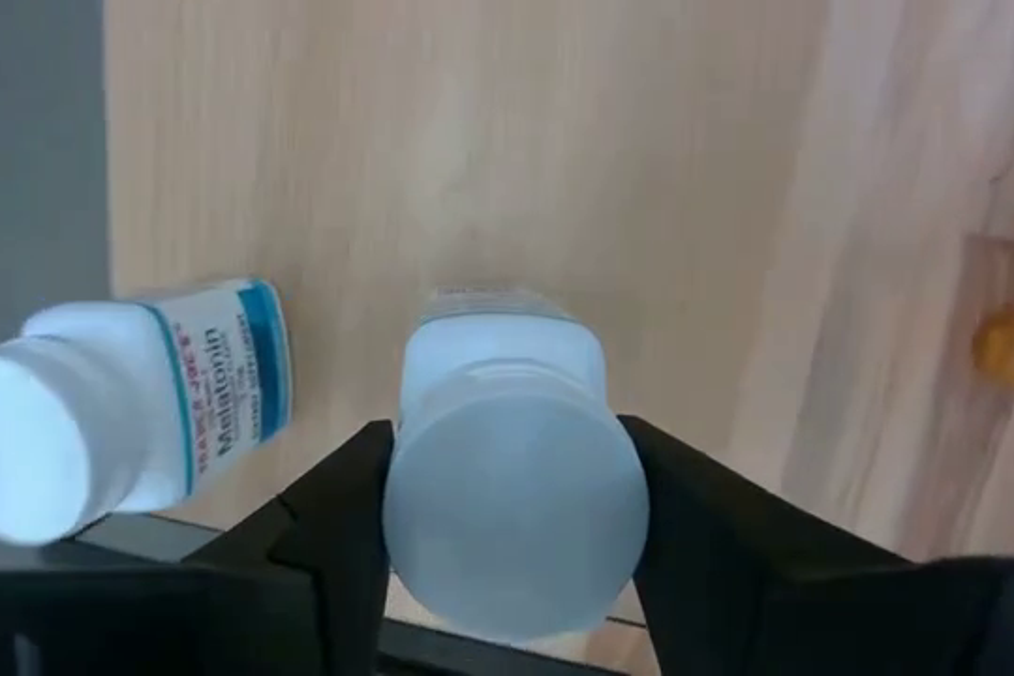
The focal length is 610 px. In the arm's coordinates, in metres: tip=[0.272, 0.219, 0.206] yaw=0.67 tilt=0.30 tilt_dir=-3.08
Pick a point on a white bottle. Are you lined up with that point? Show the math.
White bottle: at (504, 468)
Where the gripper would land: (497, 450)
Offset right in the image ~ 0.005 m
Offset up in the image ~ 0.008 m (as if seen from straight overhead; perspective puts the point's pixel below the landing spot)
Image right, in the arm's axes = (cos(yaw), sin(yaw)) = (cos(0.67), sin(0.67)) = (0.784, 0.621)
Image up, in the arm's axes = (-sin(yaw), cos(yaw)) = (-0.621, 0.784)
Move = offset right * image right + offset up * image up = 0.005 * (0.784, 0.621) + 0.008 * (-0.621, 0.784) = (-0.001, 0.009) m
Target = tip + move = (0.272, 0.219) + (-0.001, 0.009) = (0.271, 0.228) m
Distance to move = sqrt((-0.001)**2 + 0.009**2) = 0.009 m
Lined up (within 0.02 m)? 0.009 < 0.02, so yes
